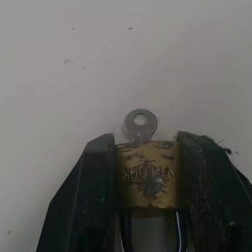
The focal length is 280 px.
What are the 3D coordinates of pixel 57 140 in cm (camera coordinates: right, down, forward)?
(-2.7, 0.6, 11.1)

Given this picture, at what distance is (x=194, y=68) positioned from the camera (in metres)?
0.123

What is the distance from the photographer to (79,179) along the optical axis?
0.229 ft

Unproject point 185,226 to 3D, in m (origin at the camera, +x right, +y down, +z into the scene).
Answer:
(0.018, 0.032, 0.086)

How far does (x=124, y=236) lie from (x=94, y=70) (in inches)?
2.93

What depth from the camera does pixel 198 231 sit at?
0.239 ft

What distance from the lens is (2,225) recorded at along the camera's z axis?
0.095m

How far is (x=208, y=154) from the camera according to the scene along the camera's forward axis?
2.94 inches

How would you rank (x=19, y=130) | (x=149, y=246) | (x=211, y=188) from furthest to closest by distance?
(x=19, y=130) → (x=149, y=246) → (x=211, y=188)

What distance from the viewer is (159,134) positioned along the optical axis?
0.360 ft

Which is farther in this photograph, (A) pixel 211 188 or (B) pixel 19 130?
(B) pixel 19 130

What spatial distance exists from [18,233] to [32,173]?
0.071 ft

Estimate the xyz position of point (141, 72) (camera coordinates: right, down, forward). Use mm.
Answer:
(7, -24, 124)

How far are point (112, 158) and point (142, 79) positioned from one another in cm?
5.3

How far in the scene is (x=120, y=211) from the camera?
0.284 ft

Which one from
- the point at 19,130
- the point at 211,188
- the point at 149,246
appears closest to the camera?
the point at 211,188

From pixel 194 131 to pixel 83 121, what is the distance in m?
0.045

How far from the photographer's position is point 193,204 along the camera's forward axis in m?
0.077

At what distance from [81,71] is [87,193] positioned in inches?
2.96

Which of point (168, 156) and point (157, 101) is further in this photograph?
point (157, 101)

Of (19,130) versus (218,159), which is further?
(19,130)

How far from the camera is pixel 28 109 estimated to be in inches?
4.69
